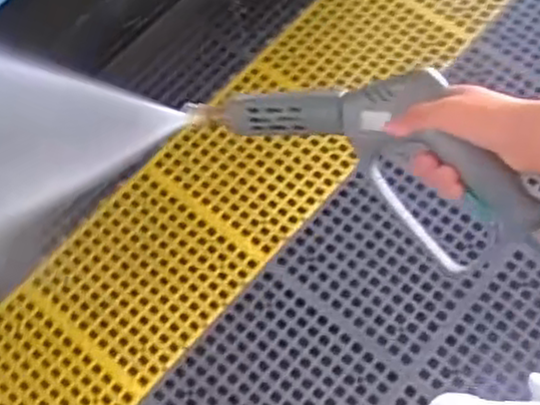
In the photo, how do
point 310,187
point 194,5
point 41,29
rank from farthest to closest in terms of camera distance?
point 194,5, point 41,29, point 310,187

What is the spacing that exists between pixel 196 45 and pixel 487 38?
724 millimetres

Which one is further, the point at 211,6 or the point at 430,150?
the point at 211,6

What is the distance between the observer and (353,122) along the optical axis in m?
0.651

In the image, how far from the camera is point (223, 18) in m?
1.840

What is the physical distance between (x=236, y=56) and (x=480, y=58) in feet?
2.008

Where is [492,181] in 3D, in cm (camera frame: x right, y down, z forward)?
(18.2, -1.7, 60.5)

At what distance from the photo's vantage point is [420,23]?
1871mm

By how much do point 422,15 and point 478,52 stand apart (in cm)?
17.1

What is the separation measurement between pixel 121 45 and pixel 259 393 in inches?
49.27

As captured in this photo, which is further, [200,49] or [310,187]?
[200,49]

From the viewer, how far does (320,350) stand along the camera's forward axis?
0.531 m

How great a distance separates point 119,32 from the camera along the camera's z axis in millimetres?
1606

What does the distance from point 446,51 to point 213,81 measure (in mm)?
586

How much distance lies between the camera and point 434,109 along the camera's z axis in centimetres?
59.8

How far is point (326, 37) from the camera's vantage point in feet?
6.142

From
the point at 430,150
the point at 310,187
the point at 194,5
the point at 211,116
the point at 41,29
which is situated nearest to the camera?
the point at 310,187

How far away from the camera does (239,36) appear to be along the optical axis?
1907mm

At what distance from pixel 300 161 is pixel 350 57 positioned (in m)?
1.335

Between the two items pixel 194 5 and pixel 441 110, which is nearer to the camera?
pixel 441 110

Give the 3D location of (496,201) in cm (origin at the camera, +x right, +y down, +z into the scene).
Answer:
(18.5, 0.0, 60.3)

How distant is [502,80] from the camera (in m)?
1.793

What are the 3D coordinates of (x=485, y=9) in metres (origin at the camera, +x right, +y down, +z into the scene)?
(0.541, -0.484, 1.871)
